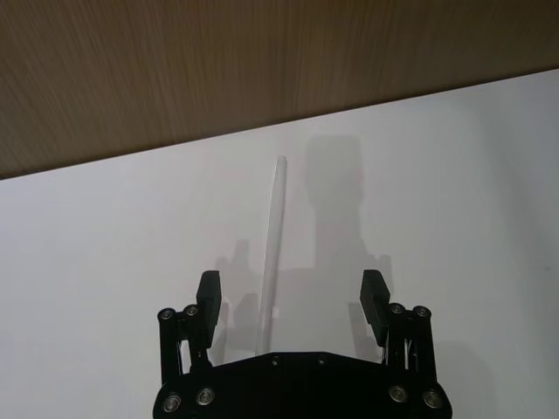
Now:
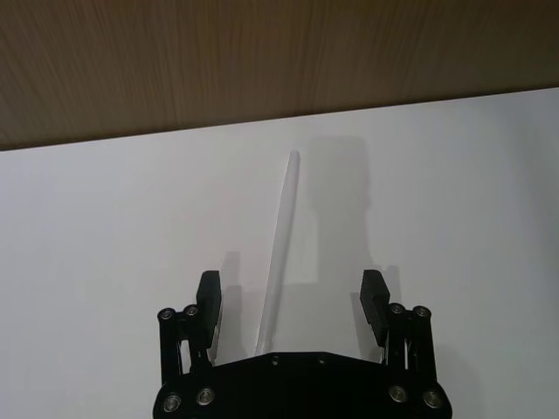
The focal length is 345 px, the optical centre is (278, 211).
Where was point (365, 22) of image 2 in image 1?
[337, 32]
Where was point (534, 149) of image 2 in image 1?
[501, 136]
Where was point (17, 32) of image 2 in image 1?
[24, 71]
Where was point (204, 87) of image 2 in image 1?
[195, 104]
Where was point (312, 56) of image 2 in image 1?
[291, 67]
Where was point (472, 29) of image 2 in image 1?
[437, 29]
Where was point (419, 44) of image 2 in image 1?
[390, 46]
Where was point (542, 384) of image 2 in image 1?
[506, 341]
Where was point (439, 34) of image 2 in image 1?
[407, 36]
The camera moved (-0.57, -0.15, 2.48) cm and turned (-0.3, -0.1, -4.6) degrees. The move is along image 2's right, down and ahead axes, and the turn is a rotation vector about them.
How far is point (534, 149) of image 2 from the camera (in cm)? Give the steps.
Match in image 1: (501, 136)
Lens distortion: small
With the camera's turn undone = (501, 136) rotated by (0.3, 0.1, 4.6) degrees = (507, 152)
Disparity in x = 507 - 534 = -27 px
Pixels from centre = 507 - 278 = 229 px
Depth = (focal length * move right - pixels from centre * move ahead) / disparity = (345 * (-0.57) - 229 * 2.48) / (-27) = (-196.65 - 567.92) / (-27) = -764.57 / (-27) = 28.3 cm
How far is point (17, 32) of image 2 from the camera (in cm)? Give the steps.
Match in image 1: (24, 71)
Lens distortion: small
With the camera's turn undone = (24, 71) rotated by (0.3, 0.1, 4.6) degrees = (36, 49)
Disparity in x = 36 - 17 = 19 px
Pixels from centre = 36 - 278 = -242 px
Depth = (focal length * move right - pixels from centre * move ahead) / disparity = (345 * (-0.57) - (-242) * 2.48) / 19 = (-196.65 - (-600.16)) / 19 = 403.51 / 19 = 21.2 cm
